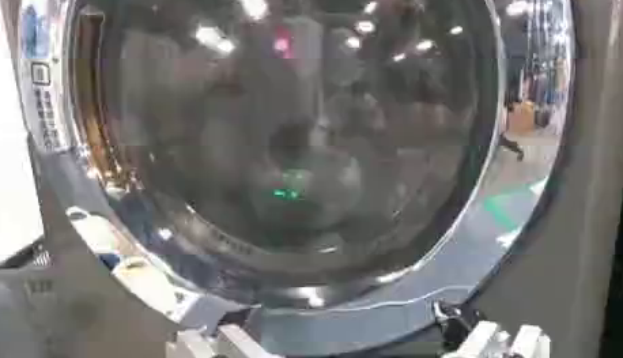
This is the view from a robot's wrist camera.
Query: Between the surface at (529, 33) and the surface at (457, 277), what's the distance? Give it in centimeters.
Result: Best guess: 23.9 cm.
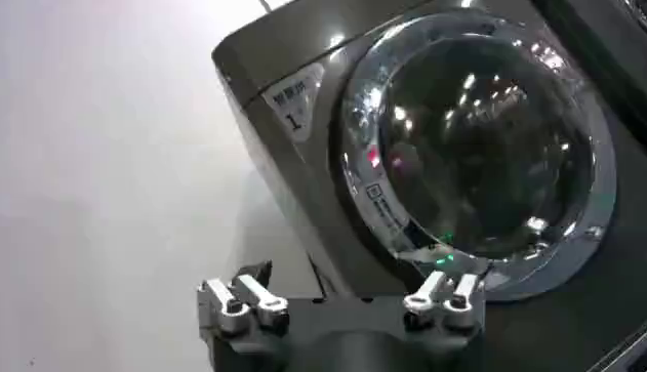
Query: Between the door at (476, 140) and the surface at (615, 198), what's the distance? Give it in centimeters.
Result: Best guess: 27.9 cm.
